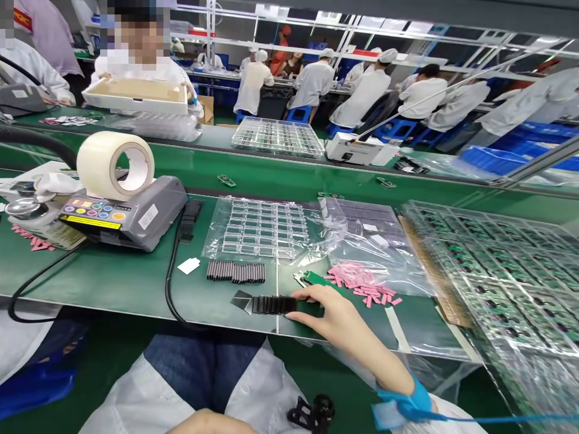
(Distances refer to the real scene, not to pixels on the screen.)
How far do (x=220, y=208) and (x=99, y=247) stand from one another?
267 mm

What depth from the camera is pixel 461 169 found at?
3.498 ft

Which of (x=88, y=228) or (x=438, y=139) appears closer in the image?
(x=88, y=228)

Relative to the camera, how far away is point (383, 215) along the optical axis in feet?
1.81

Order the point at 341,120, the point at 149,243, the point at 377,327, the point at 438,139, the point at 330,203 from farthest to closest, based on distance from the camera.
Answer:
the point at 438,139 > the point at 341,120 > the point at 330,203 > the point at 377,327 > the point at 149,243

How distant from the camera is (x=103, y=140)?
0.17 meters

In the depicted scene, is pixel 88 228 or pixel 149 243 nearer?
pixel 88 228

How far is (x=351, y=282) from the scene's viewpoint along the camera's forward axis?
394 millimetres

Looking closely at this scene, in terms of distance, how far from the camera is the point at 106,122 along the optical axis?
0.61 meters

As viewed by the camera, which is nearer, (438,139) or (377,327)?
(377,327)

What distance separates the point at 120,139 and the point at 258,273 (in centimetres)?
32.6

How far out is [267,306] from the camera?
1.004ft

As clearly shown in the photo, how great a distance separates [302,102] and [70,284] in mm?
3761

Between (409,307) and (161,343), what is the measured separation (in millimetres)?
492

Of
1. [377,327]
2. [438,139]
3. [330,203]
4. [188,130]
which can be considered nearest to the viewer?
[377,327]

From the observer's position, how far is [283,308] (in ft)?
1.02

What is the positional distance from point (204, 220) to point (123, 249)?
0.17 metres

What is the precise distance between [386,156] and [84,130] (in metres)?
1.20

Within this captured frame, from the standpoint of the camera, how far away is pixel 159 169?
760 millimetres

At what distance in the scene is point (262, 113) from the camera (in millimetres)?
2909

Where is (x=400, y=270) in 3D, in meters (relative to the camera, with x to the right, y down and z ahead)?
(0.199, 0.135, 0.441)

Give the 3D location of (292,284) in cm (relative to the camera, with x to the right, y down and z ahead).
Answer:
(0.1, 15.8, 35.1)

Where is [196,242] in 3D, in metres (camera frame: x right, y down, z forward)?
(-0.185, 0.068, 0.348)
